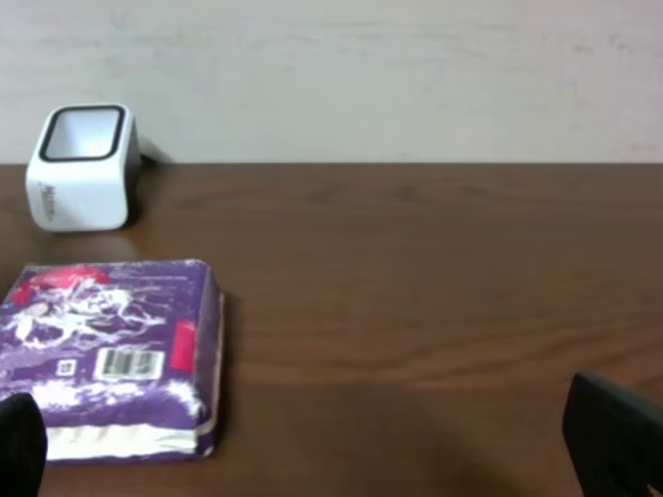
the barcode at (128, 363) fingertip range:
0.18 m
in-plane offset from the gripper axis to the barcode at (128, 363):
left 0.08 m / down 0.09 m
